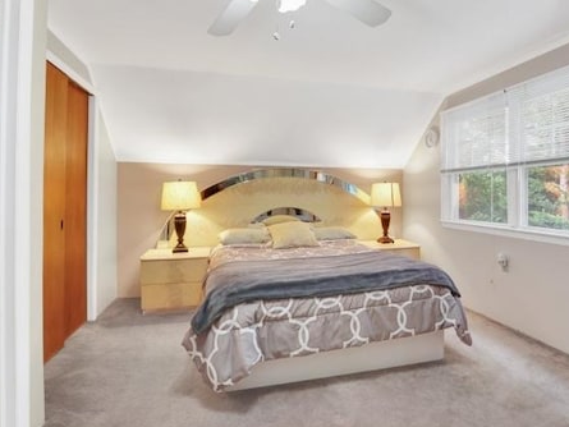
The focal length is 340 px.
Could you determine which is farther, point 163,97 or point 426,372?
point 163,97

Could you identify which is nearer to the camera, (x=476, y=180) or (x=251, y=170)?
(x=476, y=180)

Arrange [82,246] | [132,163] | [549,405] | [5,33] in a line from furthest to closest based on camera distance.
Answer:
[132,163]
[82,246]
[549,405]
[5,33]

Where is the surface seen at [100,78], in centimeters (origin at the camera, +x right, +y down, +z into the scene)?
(-175, -130, 335)

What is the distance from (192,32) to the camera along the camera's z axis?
2.51m

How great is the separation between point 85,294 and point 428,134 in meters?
4.12

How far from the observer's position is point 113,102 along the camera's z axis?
3.60 m

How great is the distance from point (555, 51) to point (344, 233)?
2.75 meters

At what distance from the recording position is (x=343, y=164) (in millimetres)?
4607

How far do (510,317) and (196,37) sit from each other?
357cm

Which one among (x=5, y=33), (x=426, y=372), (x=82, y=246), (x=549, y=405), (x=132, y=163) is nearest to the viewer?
(x=5, y=33)

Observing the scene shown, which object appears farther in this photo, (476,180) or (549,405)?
(476,180)

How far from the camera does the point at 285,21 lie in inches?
89.2

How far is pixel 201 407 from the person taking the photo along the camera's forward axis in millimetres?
2127

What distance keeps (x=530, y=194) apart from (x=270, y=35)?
2571 millimetres

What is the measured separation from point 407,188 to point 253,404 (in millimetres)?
3526

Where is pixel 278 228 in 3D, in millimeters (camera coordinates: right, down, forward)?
(-58, 155, 3950)

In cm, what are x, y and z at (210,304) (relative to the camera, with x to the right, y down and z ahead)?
(-44, 55, 218)

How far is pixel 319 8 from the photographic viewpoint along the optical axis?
210 cm

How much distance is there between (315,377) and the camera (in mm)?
2351

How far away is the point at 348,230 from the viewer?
4521 millimetres

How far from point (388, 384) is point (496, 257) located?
1.74 m

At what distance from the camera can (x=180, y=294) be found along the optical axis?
3.80m
